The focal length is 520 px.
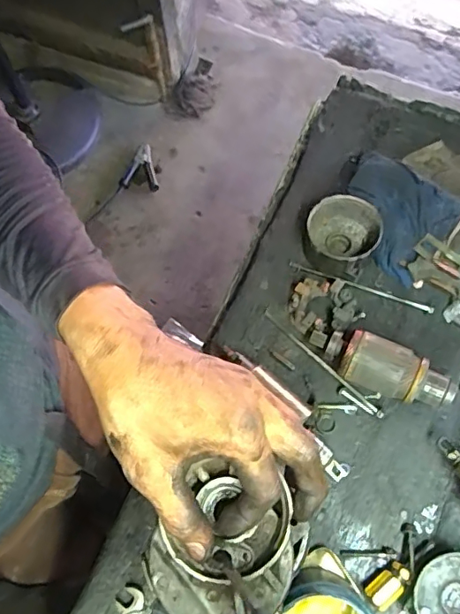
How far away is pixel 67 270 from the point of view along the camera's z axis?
305 millimetres

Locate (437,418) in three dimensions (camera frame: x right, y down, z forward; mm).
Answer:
(213, 115, 521)

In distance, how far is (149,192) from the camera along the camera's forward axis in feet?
5.377

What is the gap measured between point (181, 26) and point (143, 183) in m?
0.455

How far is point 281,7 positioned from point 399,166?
78.74 inches

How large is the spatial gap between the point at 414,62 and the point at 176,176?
3.993 feet

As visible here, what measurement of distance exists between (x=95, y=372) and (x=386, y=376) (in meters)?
0.319

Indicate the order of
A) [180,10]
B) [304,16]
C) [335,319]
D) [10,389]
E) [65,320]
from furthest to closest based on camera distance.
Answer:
[304,16] → [180,10] → [335,319] → [10,389] → [65,320]

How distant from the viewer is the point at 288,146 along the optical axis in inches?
66.74

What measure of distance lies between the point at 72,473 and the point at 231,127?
1.433 m

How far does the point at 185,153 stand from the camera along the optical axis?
168.1 cm

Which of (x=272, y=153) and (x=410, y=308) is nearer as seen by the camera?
(x=410, y=308)

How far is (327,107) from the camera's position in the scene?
2.235ft

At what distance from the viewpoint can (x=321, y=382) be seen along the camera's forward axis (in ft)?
1.802

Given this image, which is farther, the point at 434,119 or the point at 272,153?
the point at 272,153

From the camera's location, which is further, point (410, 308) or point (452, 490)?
point (410, 308)

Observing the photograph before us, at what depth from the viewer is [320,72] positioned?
1.777m

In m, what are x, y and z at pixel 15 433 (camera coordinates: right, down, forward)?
(-0.159, 0.094, 0.381)

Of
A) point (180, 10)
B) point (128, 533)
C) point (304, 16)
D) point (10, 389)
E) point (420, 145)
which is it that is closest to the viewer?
point (10, 389)

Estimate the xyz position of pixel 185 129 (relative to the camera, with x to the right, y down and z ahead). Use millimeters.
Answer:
(-141, -563, 1729)

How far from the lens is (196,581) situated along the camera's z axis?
302mm

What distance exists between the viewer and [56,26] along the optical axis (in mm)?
1757

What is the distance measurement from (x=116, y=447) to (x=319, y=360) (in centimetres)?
31.9
